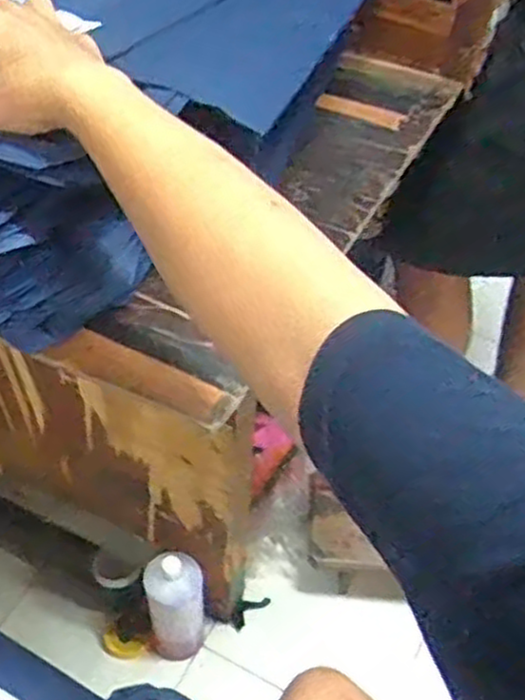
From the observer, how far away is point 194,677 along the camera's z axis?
3.758ft

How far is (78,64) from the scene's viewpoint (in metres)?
0.461

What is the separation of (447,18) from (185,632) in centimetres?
87.1

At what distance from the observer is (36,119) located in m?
0.470

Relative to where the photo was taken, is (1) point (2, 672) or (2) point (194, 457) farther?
(2) point (194, 457)

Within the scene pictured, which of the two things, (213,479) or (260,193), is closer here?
(260,193)

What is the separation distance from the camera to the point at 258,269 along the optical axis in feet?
1.202

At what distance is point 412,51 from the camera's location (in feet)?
2.731

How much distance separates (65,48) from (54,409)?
2.052ft

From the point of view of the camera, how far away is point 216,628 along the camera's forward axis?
119.6 centimetres

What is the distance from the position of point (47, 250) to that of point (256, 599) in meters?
0.883

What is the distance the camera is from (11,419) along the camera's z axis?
1.054 meters

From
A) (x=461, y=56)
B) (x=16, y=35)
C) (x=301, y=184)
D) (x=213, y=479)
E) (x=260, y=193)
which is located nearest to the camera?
(x=260, y=193)

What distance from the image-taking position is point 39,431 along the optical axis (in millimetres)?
1048

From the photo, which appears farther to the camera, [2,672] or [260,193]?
[2,672]

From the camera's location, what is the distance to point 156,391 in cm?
50.1

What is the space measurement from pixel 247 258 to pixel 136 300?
0.217 m

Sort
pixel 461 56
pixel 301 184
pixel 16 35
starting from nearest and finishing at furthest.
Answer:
1. pixel 16 35
2. pixel 301 184
3. pixel 461 56

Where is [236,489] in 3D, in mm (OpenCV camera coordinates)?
(-32, 168, 895)

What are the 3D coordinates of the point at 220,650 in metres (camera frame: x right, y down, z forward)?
(-0.069, 0.486, 1.180)

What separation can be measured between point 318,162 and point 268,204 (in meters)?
0.338

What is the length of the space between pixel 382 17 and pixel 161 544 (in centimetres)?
72.6

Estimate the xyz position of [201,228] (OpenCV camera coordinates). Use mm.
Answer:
(-32, -60, 386)
